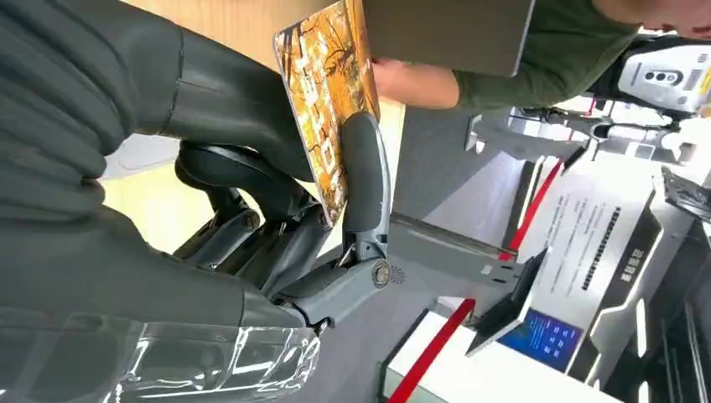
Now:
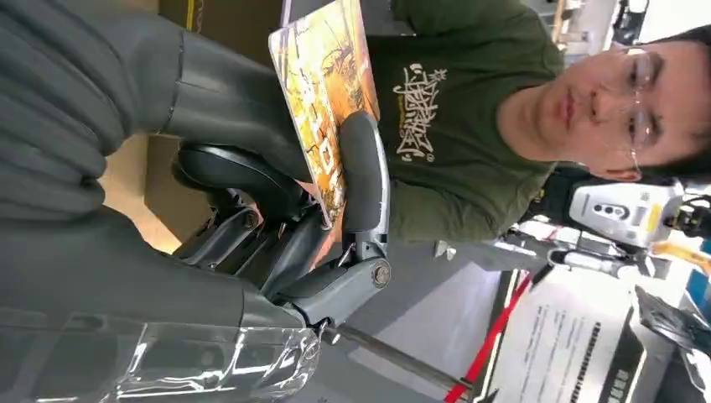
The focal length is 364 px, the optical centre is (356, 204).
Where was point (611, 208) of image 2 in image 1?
[664, 75]
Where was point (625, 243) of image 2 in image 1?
[674, 109]
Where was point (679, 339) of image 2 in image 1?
[701, 212]
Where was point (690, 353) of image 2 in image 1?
[709, 225]
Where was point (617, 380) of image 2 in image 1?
[632, 258]
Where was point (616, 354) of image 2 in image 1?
[633, 236]
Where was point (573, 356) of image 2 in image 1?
[590, 240]
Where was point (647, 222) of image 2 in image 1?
[700, 85]
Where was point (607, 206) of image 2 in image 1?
[659, 73]
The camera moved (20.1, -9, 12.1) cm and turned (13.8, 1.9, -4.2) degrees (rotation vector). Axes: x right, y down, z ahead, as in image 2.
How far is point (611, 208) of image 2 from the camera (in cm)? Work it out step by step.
Match in image 1: (664, 75)
Lens distortion: small
Corrected for the turn = (664, 75) rotated by (-13.8, -1.9, 4.2) degrees = (636, 190)
Shift in x = 636 - 611 = 25 px
Pixels from centre = 636 - 356 = 280 px
Depth = (focal length * move right - pixels from centre * move ahead) / shift = (364 * 20.1 - 280 * 12.1) / 25 = (7316.4 - 3388) / 25 = 3928.4 / 25 = 157.1 cm
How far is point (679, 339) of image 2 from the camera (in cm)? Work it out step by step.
Match in image 1: (701, 212)
Lens distortion: small
Corrected for the turn = (701, 212) rotated by (-13.8, -1.9, 4.2) degrees = (688, 326)
Shift in y = 326 - 339 = -13 px
Pixels from centre = 326 - 204 = 122 px
Depth = (focal length * move down - pixels from centre * move ahead) / shift = (364 * (-9) - 122 * 12.1) / (-13) = (-3276 - 1476.2) / (-13) = -4752.2 / (-13) = 365.6 cm
